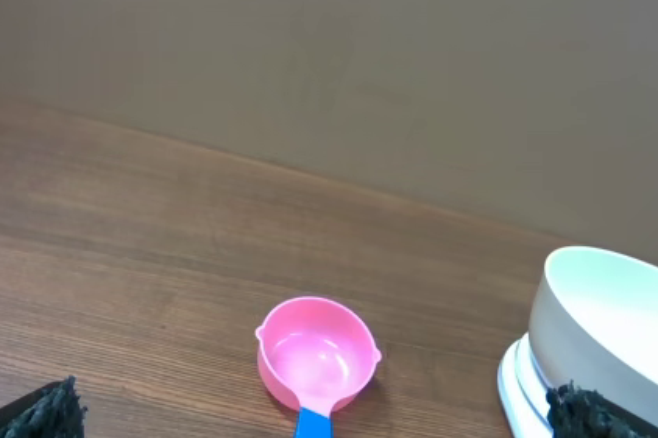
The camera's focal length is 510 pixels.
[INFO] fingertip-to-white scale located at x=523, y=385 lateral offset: 130 mm right
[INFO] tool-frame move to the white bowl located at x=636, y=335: 235 mm right, 165 mm down, 239 mm forward
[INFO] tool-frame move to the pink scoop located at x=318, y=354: 6 mm left, 146 mm down, 195 mm forward
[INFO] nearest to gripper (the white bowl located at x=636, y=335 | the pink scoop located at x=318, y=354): The pink scoop
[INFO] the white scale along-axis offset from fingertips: 186 mm
